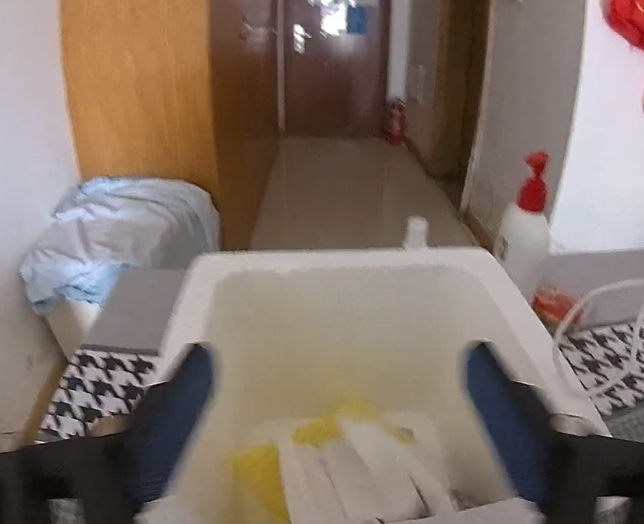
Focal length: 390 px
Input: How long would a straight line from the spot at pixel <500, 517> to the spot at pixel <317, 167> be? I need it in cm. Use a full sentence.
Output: Taking depth into account, the spot at pixel <500, 517> and the spot at pixel <317, 167> are 301.2 cm apart.
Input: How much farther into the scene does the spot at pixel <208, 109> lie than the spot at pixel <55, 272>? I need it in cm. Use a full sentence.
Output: How much farther the spot at pixel <208, 109> is than the spot at pixel <55, 272> from the camera: 26.2 cm.
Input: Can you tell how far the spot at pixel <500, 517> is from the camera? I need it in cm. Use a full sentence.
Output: The spot at pixel <500, 517> has a depth from the camera of 9.2 cm.
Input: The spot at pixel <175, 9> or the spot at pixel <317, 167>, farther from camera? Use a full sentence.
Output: Comparing the spot at pixel <317, 167> and the spot at pixel <175, 9>, the more distant object is the spot at pixel <317, 167>.
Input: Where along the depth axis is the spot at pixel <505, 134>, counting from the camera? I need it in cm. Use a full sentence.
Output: The range from the camera to the spot at pixel <505, 134> is 163.7 cm.
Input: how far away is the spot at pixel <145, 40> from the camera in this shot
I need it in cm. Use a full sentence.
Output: Along the camera's viewing axis, the spot at pixel <145, 40> is 104.2 cm out.
